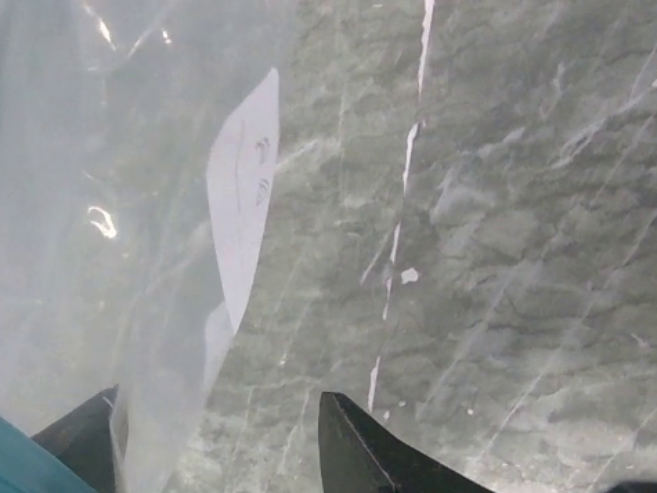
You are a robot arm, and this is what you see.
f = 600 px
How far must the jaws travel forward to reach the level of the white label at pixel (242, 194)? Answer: Roughly 0.169 metres.
